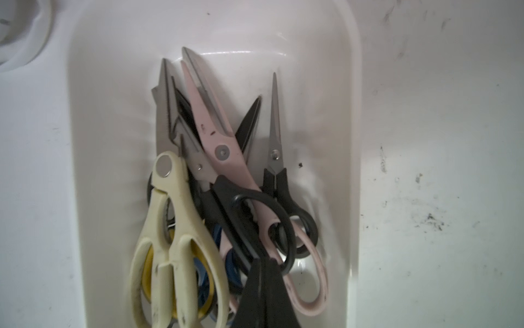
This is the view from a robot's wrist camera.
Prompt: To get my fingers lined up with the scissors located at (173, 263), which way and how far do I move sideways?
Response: 5.8 cm to the left

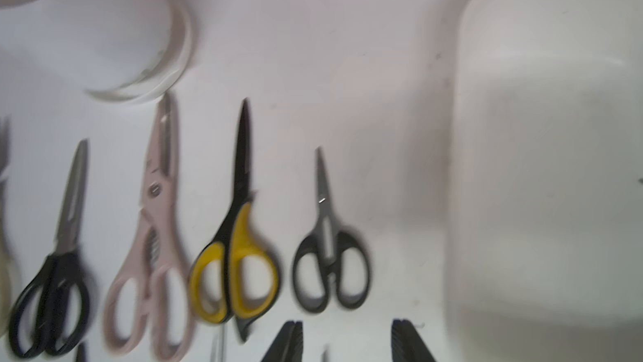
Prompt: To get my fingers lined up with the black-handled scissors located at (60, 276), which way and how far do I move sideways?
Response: 22.5 cm to the left

